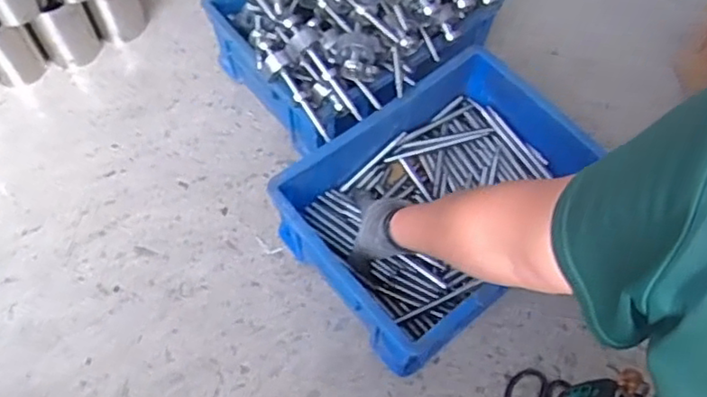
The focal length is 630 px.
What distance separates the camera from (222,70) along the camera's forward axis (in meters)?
1.08

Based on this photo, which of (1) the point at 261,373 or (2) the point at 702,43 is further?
(2) the point at 702,43

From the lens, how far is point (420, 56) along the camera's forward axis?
3.041 ft

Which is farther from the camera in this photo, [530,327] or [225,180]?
[225,180]

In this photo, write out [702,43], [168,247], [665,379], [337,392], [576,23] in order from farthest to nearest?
[576,23], [702,43], [168,247], [337,392], [665,379]

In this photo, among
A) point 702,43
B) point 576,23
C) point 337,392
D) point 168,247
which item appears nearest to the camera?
point 337,392

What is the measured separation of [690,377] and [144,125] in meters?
0.92

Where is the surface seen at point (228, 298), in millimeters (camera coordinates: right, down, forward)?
(-177, 142, 896)

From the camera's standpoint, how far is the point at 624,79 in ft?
3.58

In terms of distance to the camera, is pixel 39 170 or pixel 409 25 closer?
pixel 409 25

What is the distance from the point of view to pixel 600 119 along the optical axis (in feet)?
3.42

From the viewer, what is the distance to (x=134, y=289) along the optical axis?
0.90 m

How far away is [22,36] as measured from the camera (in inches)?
39.61

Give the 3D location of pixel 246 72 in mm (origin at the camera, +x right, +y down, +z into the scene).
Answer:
(-168, -197, 990)

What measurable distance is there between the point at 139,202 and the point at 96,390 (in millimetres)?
280

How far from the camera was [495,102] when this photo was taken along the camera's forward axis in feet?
3.17

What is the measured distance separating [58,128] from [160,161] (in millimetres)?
192

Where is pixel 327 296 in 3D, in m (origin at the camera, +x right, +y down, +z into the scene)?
(-0.037, 0.140, 0.905)

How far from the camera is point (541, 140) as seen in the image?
95.6cm

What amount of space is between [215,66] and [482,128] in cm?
47.1

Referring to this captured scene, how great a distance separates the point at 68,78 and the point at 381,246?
659mm

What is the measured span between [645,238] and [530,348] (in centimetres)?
59.9

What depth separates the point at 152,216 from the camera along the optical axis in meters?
0.95
